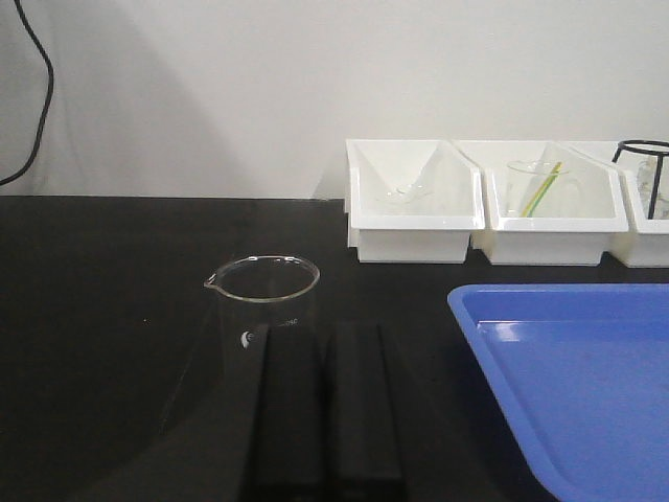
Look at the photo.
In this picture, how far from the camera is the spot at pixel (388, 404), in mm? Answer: I'd say 84 millimeters.
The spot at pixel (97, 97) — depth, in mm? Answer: 830 millimeters or so.
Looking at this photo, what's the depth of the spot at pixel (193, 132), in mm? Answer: 843 millimeters or so.
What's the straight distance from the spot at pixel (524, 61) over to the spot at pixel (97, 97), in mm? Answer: About 667 millimeters apart.
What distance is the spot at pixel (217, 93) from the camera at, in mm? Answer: It's roughly 821 millimeters from the lens.
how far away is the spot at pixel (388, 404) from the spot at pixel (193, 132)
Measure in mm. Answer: approx 810 millimeters
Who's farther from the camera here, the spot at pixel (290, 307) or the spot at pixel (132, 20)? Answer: It would be the spot at pixel (132, 20).
